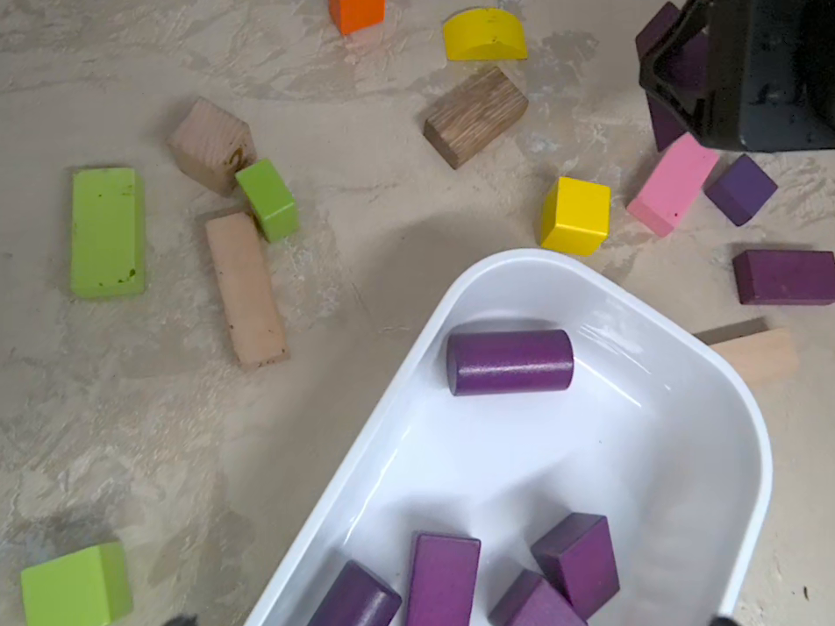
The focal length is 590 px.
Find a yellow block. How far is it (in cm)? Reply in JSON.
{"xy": [578, 202], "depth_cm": 31.5}
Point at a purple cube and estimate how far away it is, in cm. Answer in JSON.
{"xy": [443, 557], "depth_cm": 25.8}
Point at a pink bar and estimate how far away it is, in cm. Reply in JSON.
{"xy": [671, 191], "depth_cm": 34.6}
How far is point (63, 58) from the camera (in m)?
0.33
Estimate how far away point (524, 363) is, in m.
0.28
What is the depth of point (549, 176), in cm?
35.2
